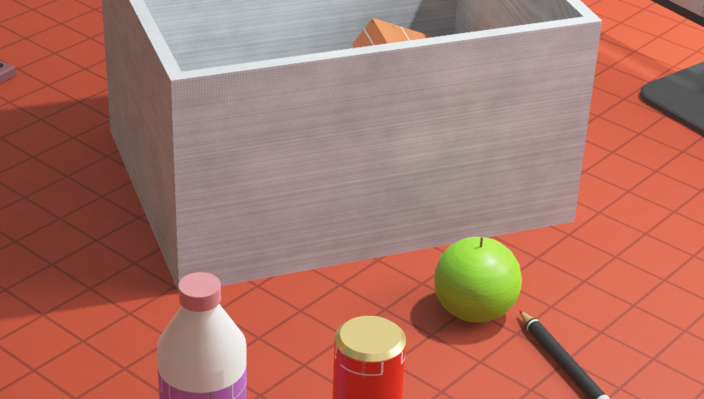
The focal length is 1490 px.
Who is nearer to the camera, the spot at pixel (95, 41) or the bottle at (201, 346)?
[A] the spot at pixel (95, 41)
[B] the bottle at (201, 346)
B

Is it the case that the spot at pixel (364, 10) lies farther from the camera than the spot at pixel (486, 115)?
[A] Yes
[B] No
A

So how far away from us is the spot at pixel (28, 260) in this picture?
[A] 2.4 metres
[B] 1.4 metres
B

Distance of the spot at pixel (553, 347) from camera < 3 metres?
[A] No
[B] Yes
B

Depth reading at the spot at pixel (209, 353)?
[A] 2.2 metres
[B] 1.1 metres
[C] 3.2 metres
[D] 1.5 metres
B

